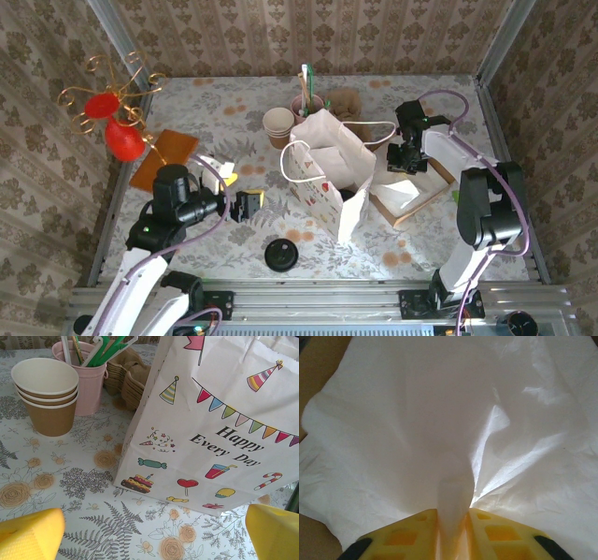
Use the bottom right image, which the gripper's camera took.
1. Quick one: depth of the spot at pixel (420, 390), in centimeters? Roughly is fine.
roughly 10 cm
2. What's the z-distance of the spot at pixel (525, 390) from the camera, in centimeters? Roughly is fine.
roughly 10 cm
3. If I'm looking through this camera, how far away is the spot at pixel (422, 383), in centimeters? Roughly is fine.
roughly 10 cm
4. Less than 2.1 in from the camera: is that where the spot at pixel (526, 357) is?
no
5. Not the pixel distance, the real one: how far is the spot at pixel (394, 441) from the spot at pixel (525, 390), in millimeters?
roughly 78 mm
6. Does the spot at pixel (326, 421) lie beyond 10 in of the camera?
no
